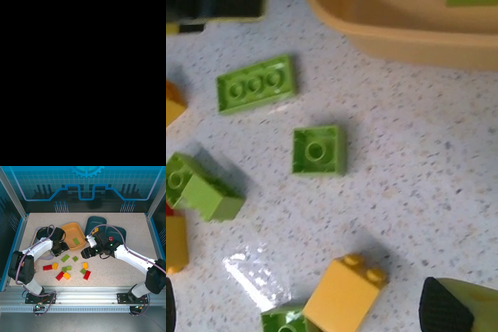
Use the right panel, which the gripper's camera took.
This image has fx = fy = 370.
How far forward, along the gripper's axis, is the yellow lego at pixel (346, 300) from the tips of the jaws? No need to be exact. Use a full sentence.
The yellow lego at pixel (346, 300) lies ahead of the gripper tips, along the gripper axis, by 9 centimeters.

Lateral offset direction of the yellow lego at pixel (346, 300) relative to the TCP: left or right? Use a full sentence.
To bring the tool in line with the yellow lego at pixel (346, 300), nudge it right.

